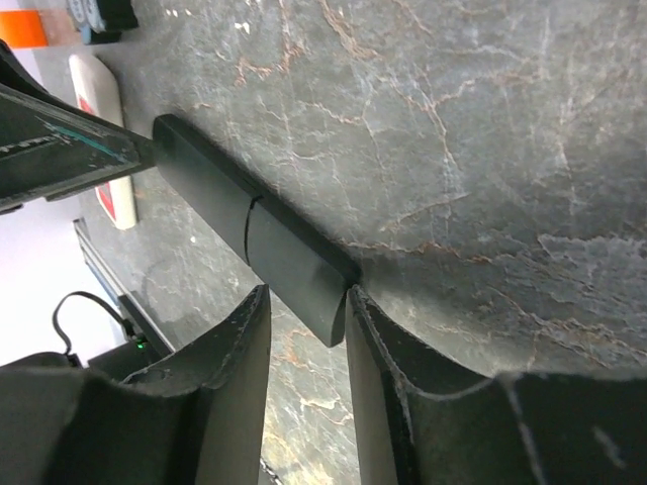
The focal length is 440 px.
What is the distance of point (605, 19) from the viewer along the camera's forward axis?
7.9cm

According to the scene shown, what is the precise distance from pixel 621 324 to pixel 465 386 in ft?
0.159

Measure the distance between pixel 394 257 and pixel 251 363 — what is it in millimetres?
63

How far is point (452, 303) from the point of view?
129mm

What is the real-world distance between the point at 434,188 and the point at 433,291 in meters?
0.033

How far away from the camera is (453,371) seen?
0.255 ft

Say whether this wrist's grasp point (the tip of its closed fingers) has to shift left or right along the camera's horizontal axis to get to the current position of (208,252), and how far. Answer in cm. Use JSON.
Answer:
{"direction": "left", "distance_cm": 6.5}

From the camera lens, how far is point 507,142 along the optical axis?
0.328 ft

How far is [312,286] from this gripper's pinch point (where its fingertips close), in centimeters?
1.4

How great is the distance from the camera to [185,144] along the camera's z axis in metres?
0.209

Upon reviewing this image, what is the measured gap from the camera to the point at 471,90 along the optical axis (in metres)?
0.103

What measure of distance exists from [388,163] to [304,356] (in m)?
0.118

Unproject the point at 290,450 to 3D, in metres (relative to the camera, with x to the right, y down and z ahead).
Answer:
(-0.020, 0.129, 0.269)

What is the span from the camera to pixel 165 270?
0.353 metres

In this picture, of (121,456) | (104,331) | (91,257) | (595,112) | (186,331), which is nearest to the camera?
(121,456)

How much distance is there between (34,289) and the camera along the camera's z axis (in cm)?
65.7

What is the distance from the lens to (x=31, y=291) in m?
0.655

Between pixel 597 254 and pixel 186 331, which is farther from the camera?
pixel 186 331

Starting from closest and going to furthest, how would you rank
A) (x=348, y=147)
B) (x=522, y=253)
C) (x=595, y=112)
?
(x=595, y=112) < (x=522, y=253) < (x=348, y=147)

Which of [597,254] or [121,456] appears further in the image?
[597,254]

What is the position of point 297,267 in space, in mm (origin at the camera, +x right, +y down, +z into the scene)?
(-10, 9, 166)

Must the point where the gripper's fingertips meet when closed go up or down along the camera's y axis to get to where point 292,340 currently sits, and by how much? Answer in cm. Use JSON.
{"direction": "down", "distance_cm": 3.1}

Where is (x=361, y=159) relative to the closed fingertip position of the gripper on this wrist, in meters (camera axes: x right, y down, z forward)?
(0.017, -0.043, -0.012)

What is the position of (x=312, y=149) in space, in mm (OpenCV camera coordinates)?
(-4, -33, 155)

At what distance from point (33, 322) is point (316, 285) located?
0.696 metres

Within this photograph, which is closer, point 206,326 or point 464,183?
point 464,183

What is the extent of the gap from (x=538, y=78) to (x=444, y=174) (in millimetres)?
32
